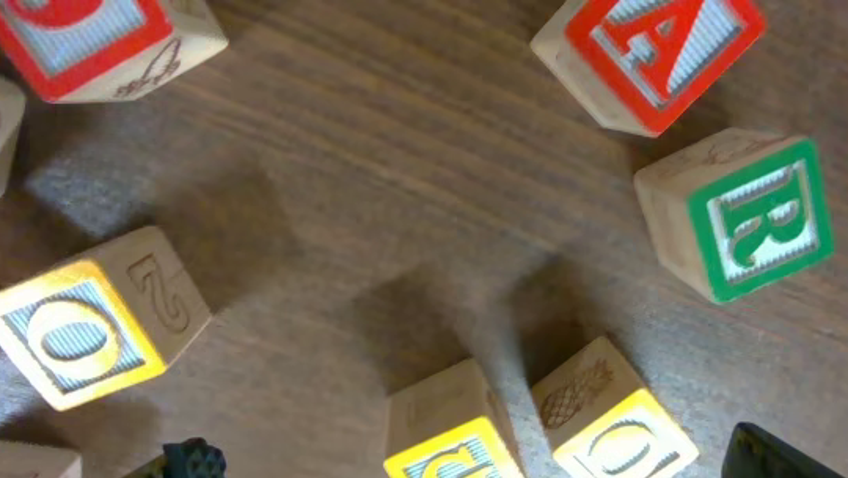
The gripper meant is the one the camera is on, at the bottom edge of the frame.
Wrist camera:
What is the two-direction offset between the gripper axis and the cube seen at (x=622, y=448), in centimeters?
4.5 right, then 2.7 down
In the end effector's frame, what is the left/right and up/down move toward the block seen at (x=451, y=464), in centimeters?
0.1 left, then 2.9 down
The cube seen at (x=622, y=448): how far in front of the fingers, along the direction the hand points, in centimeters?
3.2
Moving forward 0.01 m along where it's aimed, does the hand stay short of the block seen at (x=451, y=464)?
Yes.
